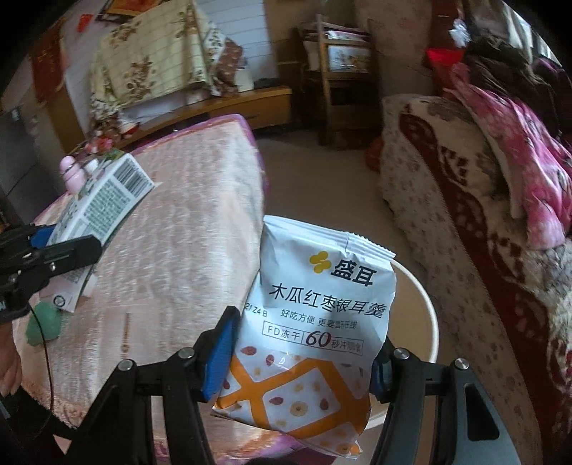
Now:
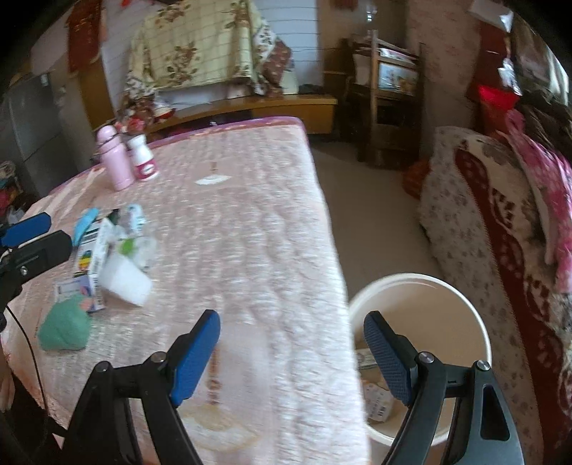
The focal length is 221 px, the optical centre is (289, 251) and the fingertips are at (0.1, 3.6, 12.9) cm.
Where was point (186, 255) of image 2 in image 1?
[120, 253]
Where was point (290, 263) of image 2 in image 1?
[185, 247]
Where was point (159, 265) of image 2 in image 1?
[103, 264]
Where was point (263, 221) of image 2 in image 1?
[175, 215]
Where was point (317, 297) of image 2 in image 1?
[198, 273]
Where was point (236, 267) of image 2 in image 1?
[149, 256]
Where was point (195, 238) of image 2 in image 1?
[128, 239]
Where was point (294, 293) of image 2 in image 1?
[182, 271]
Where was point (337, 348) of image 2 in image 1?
[207, 315]
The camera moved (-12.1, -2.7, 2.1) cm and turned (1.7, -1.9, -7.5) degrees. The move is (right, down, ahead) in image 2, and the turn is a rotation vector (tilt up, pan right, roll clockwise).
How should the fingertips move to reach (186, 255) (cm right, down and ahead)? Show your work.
Match in image 1: (120, 253)
Lens distortion: too large to triangulate
Estimated depth ≈ 25.2 cm
Right of the camera ≈ -12.8 cm
Down from the camera ≈ 0.4 cm
From the fingertips = (right, down, depth) - fingertips = (-12.8, 0.4, 25.2) - (0.1, 3.6, 12.9) = (-12.9, -3.2, 12.3) cm
Is that point where the fingertips would close? no
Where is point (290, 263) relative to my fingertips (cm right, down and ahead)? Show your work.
Match in image 1: (185, 247)
Lens distortion: too large to triangulate
Estimated depth ≈ 23.6 cm
Right of the camera = (x - centre x) × depth / focal length = (290 - 289) × 23.6 / 221 = 0.1 cm
Down from the camera = (y - centre y) × depth / focal length = (263 - 251) × 23.6 / 221 = 1.3 cm
From the fingertips = (right, down, depth) - fingertips = (0.1, 1.3, 23.6) - (0.1, 3.6, 12.9) = (0.0, -2.3, 10.7) cm
Is that point where the fingertips would close? no
